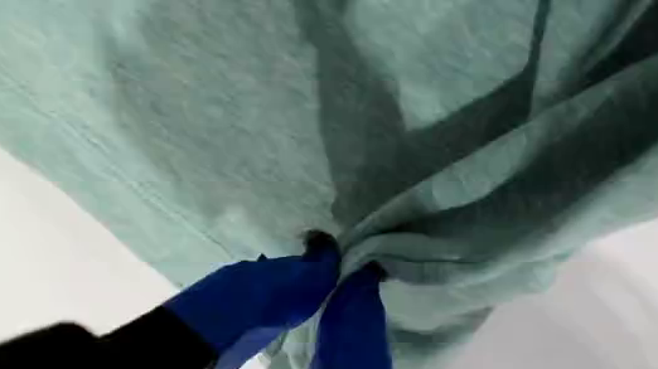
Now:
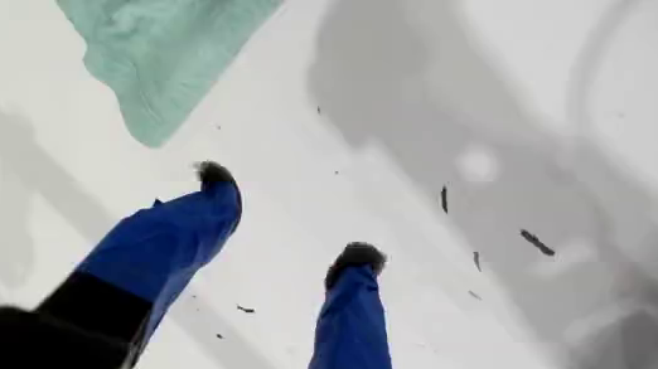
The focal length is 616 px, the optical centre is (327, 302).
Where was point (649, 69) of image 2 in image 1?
out of view
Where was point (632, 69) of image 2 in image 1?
out of view
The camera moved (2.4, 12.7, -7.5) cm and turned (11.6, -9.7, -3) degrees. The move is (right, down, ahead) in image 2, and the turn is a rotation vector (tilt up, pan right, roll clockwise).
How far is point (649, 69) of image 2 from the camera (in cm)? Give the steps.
In image 1: out of view, so can't triangulate
Depth by eye ≈ 19.1 cm
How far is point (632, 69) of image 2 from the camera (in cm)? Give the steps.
In image 1: out of view, so can't triangulate
Depth by eye ≈ 19.4 cm
